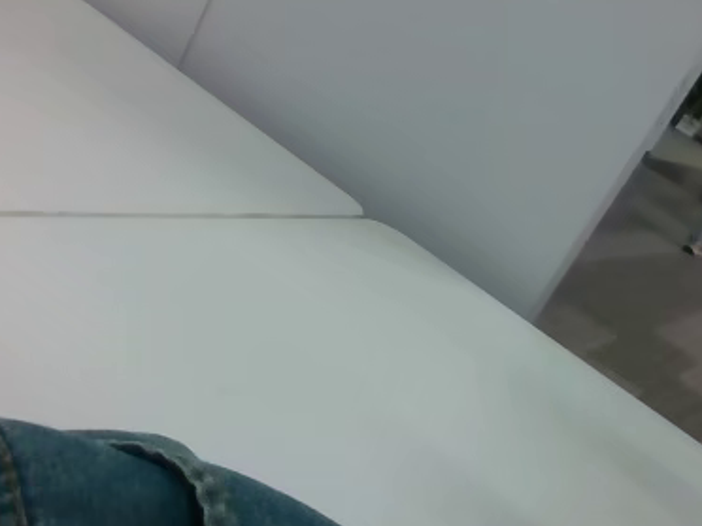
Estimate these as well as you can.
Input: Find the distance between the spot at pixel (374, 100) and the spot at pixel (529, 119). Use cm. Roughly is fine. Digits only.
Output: 13
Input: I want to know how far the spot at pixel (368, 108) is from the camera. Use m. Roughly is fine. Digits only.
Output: 0.94
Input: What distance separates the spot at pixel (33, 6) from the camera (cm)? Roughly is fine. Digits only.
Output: 92
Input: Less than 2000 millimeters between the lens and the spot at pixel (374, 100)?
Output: Yep.
